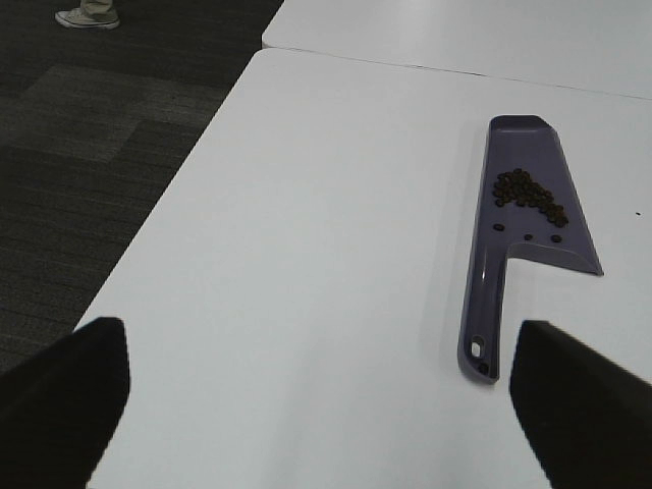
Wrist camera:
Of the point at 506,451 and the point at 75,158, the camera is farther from the point at 75,158.
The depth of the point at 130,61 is 2.2 m.
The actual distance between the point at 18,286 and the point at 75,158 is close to 0.5 m.
